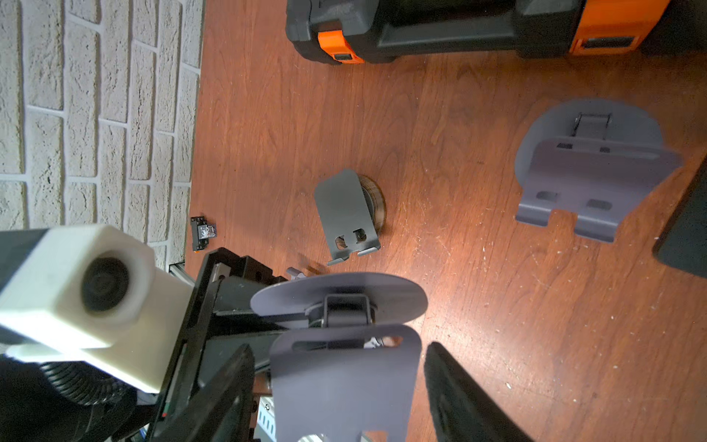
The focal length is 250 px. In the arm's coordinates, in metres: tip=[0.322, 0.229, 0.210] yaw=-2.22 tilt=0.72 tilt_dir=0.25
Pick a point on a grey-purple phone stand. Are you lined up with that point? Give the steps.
Grey-purple phone stand: pixel (593, 158)
Spot straight below the gripper: (450, 262)
Gap right in the image ≈ 0.089 m
Gap up in the image ≈ 0.081 m
Image right, in the arm's axes = (cos(yaw), sin(yaw)) = (cos(-2.22), sin(-2.22)) = (-0.605, -0.797)
Image up, in the arm's axes = (-sin(yaw), cos(yaw)) = (0.797, -0.605)
Move = gap right × image right + gap up × image up = 0.089 × (-0.605, -0.797) + 0.081 × (0.797, -0.605) = (0.011, -0.120) m
New position = tip + move = (0.322, 0.229) + (0.011, -0.120) = (0.333, 0.109) m
Distance to move = √(0.011² + (-0.120)²) = 0.121 m
Lined up (within 0.02 m)? 0.121 ≥ 0.02, so no
